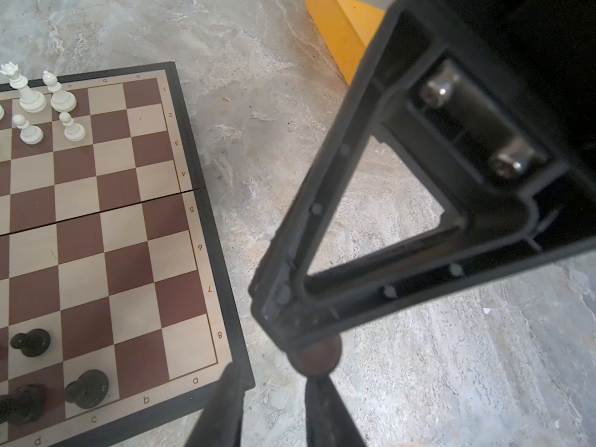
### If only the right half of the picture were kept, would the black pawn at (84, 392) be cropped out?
yes

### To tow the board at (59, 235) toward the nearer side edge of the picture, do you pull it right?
no

